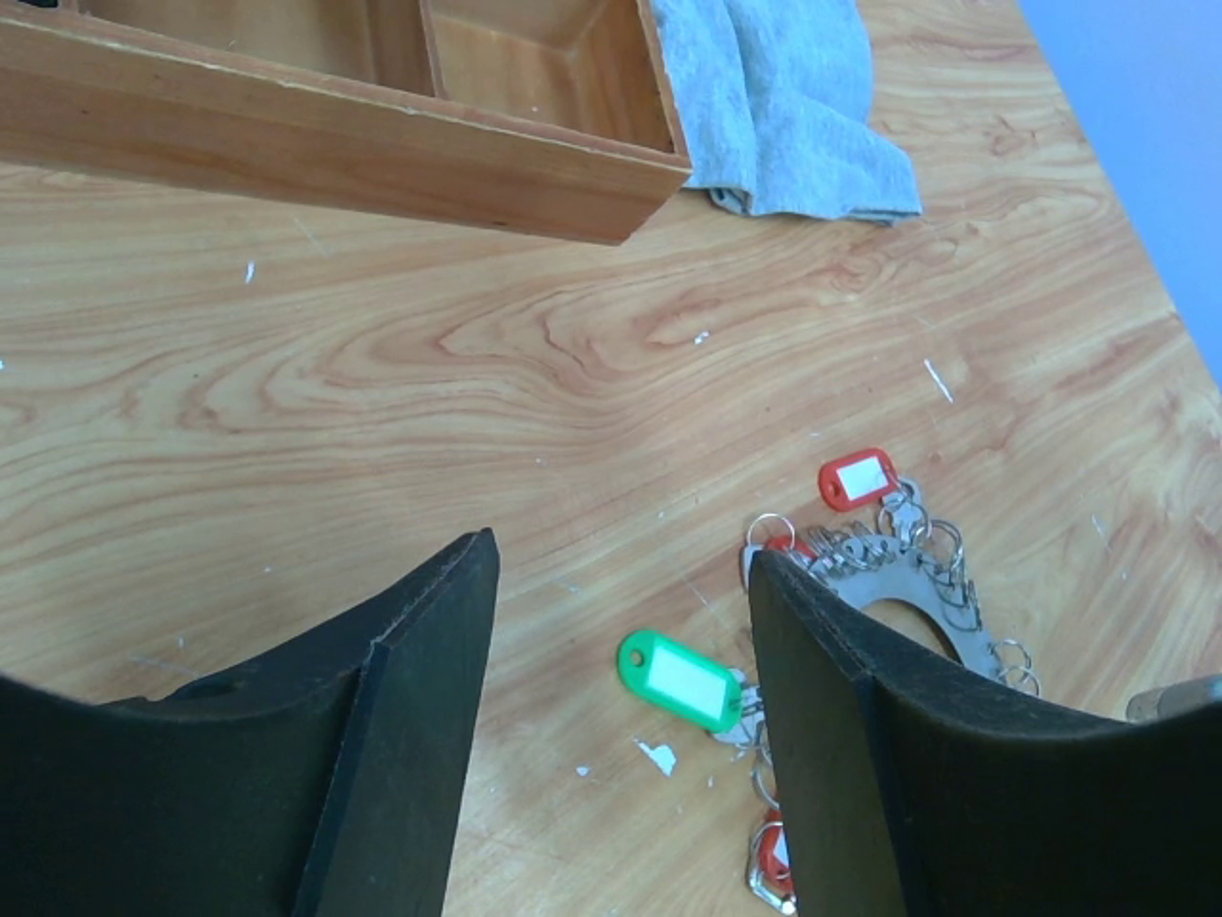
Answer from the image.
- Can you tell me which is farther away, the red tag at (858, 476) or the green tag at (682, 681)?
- the red tag
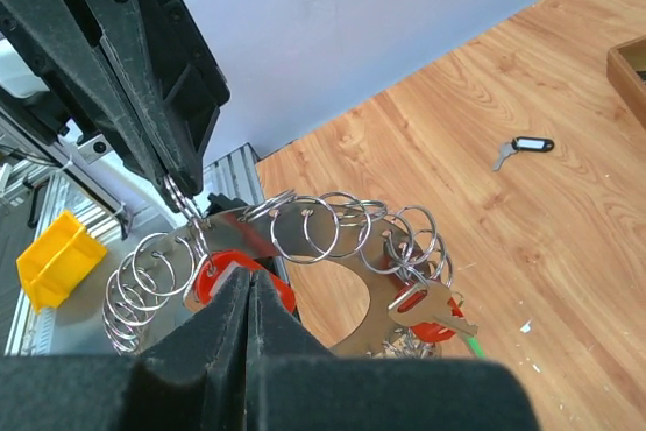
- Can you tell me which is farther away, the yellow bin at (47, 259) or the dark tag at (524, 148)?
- the yellow bin
